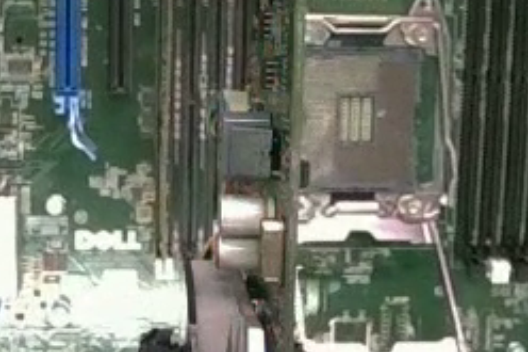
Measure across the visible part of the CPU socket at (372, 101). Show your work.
Real size: about 8.8 cm
Edges: (372, 15), (372, 235)
Size in pixels = 235 - 15 = 220 px
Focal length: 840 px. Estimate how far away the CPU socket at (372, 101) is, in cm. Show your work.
Depth = focal length * real size / size in pixels = 840 * 8.8 / 220 = 33.6 cm
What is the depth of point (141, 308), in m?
0.344
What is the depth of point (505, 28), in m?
0.340
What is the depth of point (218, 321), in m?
0.137
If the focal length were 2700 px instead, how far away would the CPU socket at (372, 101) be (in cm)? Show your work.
Depth = focal length * real size / size in pixels = 2700 * 8.8 / 220 = 108.0 cm
